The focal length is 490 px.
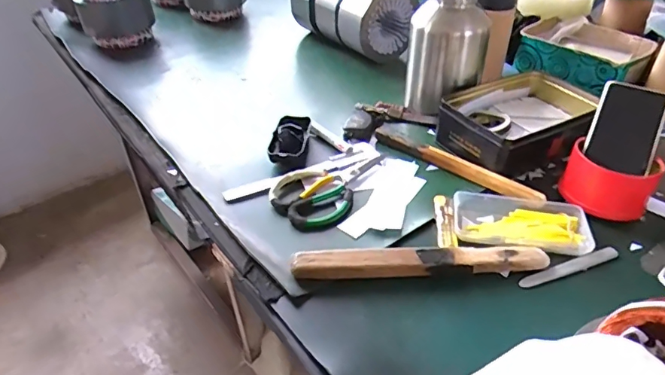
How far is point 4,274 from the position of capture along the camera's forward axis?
1.516 m

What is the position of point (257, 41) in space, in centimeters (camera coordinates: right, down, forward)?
(-18.8, -36.7, 122.7)

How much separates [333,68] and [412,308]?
2.300 ft

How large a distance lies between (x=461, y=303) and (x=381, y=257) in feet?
0.315

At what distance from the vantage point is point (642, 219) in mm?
627

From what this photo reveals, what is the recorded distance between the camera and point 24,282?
1.518 m

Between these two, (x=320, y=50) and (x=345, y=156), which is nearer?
(x=345, y=156)

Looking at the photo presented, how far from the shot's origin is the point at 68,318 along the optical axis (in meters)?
1.356

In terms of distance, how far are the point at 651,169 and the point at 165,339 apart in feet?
3.861

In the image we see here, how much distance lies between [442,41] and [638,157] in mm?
324

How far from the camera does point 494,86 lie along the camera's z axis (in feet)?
2.591

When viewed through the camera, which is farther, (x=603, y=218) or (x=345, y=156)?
(x=345, y=156)

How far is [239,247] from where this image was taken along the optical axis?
1.903 ft

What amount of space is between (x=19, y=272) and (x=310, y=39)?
1.169 m

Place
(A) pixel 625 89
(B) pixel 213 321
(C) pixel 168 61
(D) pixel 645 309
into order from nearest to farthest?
(D) pixel 645 309
(A) pixel 625 89
(C) pixel 168 61
(B) pixel 213 321

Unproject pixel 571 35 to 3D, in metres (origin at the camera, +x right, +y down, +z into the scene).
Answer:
(0.478, -0.303, 0.978)

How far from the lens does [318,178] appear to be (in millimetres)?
673

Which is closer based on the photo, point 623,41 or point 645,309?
point 645,309

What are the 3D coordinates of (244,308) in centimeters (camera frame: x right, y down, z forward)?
(-19.9, 27.4, 111.1)

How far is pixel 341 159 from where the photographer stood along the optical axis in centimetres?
71.1

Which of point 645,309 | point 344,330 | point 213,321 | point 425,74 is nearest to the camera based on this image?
point 645,309

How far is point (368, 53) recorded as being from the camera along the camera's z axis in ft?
3.223

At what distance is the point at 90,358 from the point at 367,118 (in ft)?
3.460
